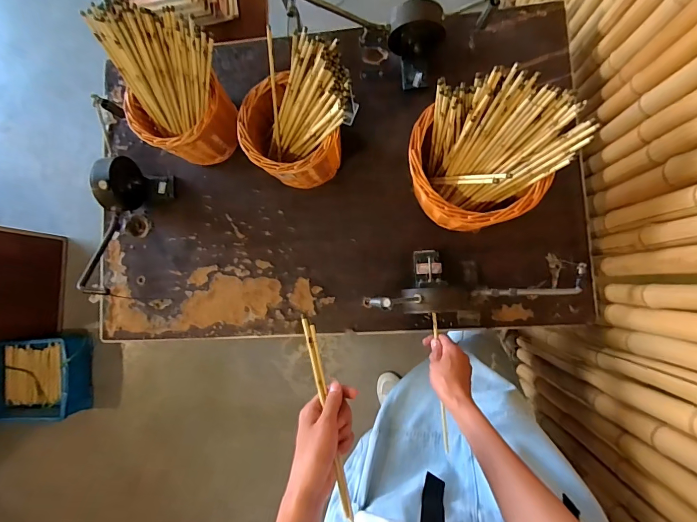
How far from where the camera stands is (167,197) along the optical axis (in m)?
0.850

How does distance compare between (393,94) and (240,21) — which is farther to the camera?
(240,21)

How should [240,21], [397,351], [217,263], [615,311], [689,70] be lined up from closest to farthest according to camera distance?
[689,70] → [615,311] → [217,263] → [240,21] → [397,351]

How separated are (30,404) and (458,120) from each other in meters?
2.089

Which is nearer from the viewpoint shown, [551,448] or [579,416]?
[551,448]

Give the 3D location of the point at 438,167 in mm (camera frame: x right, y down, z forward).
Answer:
(155, -163, 680)

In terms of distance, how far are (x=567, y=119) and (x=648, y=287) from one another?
30.1 cm

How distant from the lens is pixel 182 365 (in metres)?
1.670

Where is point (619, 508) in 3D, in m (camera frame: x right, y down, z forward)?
(0.462, 0.421, 0.678)

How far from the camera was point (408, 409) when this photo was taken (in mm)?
773

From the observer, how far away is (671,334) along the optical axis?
0.580 metres

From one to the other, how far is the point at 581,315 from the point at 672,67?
42.0 cm

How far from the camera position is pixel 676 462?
0.547m

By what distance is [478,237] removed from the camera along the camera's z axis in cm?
78.6

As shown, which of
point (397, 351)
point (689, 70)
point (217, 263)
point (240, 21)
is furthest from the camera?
point (397, 351)

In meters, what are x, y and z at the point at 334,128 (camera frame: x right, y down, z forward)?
(-0.023, -0.218, 0.646)

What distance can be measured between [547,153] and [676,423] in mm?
414

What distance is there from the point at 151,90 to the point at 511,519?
82.7 cm

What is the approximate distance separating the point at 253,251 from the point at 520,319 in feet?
1.801

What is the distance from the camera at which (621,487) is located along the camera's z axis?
679mm

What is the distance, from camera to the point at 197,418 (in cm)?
177.5

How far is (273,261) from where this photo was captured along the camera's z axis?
2.683ft

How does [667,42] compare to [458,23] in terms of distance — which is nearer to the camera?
[667,42]
